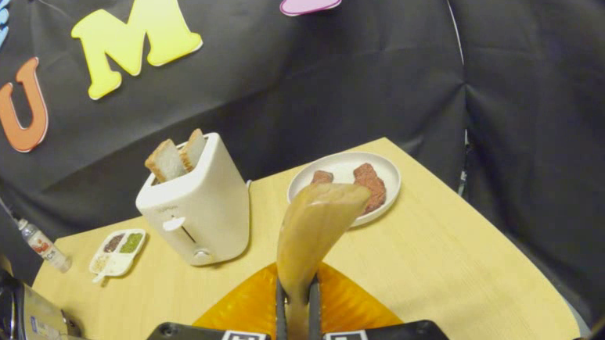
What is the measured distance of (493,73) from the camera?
56.2 centimetres

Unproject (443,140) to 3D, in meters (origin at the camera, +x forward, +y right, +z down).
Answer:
(0.823, 0.521, -0.121)

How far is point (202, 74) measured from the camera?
570 millimetres

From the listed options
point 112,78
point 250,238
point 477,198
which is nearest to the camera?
point 250,238

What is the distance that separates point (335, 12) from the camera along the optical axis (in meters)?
0.565

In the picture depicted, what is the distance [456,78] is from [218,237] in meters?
0.900

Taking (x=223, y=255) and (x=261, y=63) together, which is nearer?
(x=223, y=255)

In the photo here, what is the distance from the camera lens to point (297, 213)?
0.092 metres

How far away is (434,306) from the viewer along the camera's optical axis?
0.729 feet

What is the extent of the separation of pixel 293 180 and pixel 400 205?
214 mm

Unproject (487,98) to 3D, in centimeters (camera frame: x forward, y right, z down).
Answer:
(63.2, 61.3, -26.2)

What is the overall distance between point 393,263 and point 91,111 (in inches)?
32.70

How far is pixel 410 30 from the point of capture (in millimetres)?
615

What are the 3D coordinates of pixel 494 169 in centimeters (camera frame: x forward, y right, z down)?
(71.7, 69.2, 0.2)

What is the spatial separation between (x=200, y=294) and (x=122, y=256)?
0.254 metres

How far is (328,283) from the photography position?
0.112m

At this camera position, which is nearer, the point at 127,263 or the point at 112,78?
the point at 127,263

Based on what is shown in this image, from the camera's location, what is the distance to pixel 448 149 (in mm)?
849

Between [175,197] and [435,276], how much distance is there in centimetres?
35.5

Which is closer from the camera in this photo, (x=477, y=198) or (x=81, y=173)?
(x=81, y=173)

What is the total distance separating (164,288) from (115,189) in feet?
1.550

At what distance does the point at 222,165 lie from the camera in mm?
423

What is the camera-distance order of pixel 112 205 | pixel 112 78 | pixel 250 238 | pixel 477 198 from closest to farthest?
pixel 250 238
pixel 112 78
pixel 112 205
pixel 477 198
